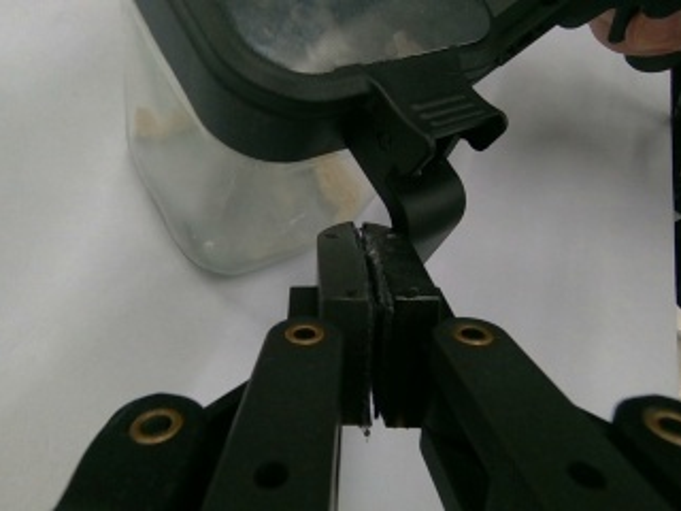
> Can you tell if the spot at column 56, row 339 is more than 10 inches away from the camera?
nope
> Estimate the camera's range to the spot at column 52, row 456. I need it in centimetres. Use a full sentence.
Looking through the camera, the spot at column 52, row 456 is about 11.5 centimetres away.
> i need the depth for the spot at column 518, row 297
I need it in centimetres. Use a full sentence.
From the viewpoint of this photo, the spot at column 518, row 297 is 19.8 centimetres away.
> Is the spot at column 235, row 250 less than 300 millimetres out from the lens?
yep
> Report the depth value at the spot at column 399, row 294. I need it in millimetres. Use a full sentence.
Looking through the camera, the spot at column 399, row 294 is about 78 millimetres away.
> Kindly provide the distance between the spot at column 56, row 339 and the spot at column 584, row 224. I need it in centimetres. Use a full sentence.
Going straight from the spot at column 56, row 339 to the spot at column 584, row 224 covers 23.1 centimetres.
